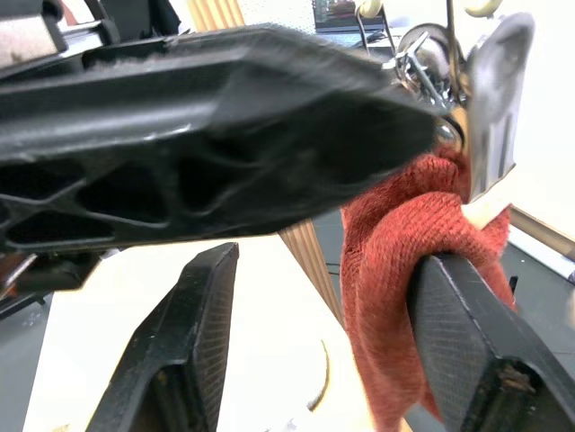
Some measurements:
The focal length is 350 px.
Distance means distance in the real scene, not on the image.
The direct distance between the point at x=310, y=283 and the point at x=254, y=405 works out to 4.9 in.
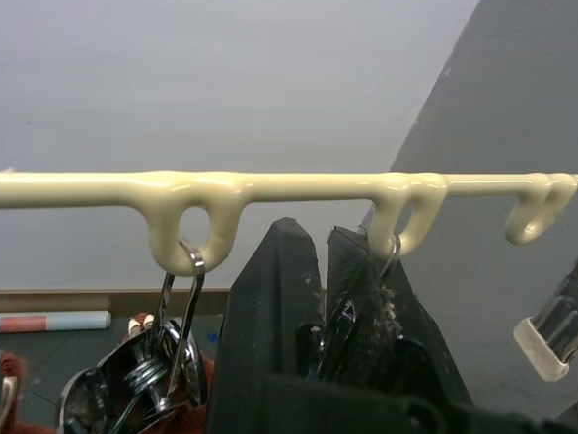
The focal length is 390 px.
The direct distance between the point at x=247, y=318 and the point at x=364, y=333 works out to 0.8 in.
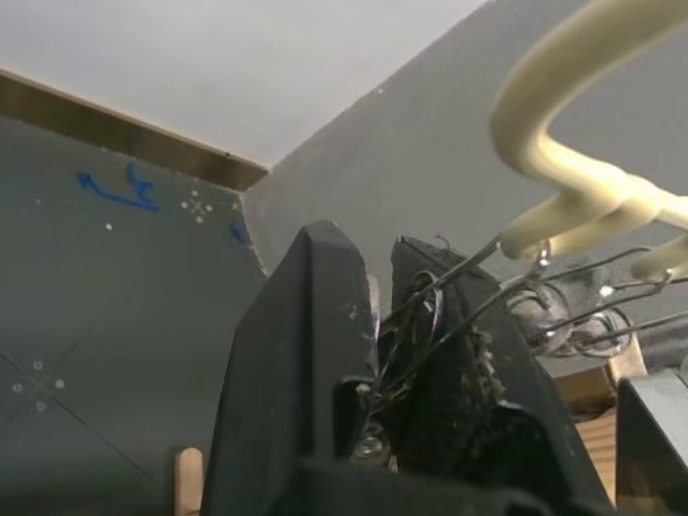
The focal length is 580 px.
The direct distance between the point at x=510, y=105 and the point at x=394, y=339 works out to 1.4 in.
